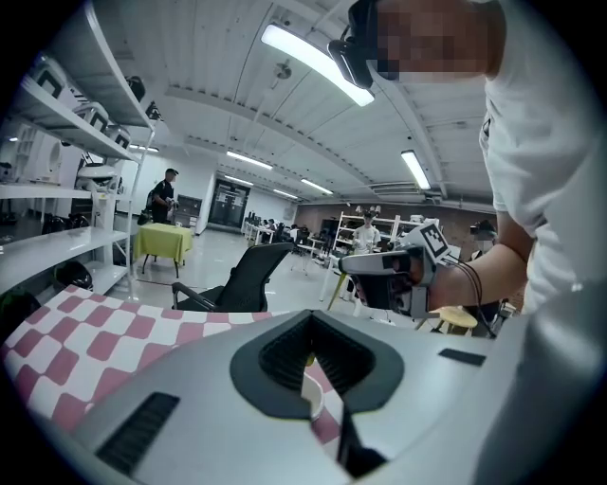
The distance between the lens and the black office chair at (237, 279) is 57.2 cm.
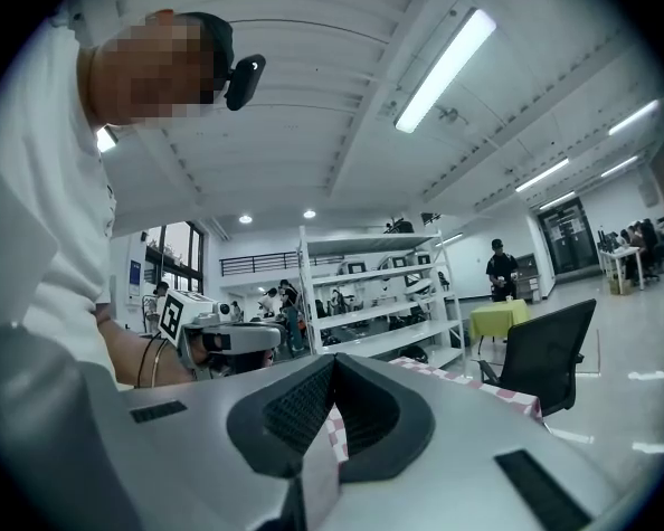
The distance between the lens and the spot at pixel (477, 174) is 239.6 cm.
